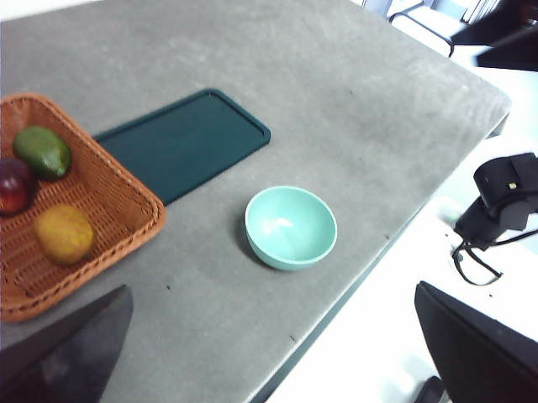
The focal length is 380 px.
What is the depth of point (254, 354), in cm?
42.7
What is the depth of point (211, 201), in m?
0.549
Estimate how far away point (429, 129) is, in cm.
76.6
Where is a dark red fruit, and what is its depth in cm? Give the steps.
Location: (15, 184)
Edge pixels: (18, 159), (18, 213)
Size in the image = 213 - 159 = 54 px
Physical size ≈ 6.4 cm
Distance = focal length × physical size / size in the image = 380 × 6.4 / 54 = 45.0 cm
